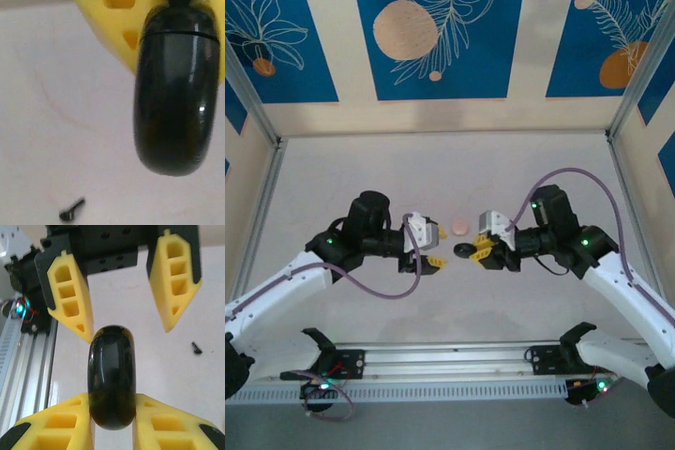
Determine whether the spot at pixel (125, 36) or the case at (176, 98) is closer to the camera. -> The case at (176, 98).
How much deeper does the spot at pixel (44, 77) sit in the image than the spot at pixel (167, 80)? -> 442mm.
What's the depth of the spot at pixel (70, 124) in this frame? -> 446mm.
